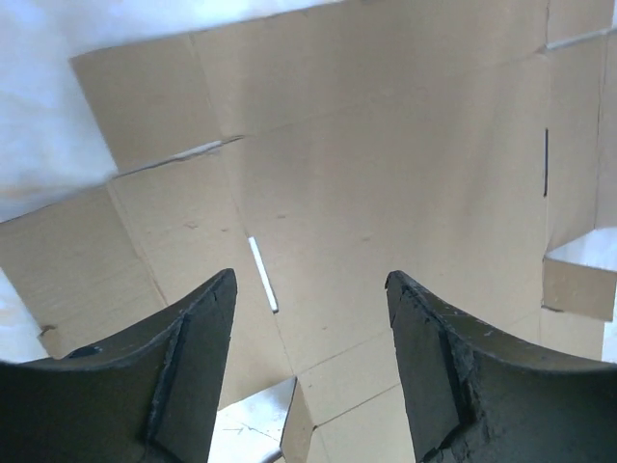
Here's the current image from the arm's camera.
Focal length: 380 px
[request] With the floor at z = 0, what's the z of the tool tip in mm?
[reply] About 102 mm
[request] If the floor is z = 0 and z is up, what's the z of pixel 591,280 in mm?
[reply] About 19 mm
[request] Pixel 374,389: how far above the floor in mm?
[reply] About 0 mm
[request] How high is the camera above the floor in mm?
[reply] About 228 mm
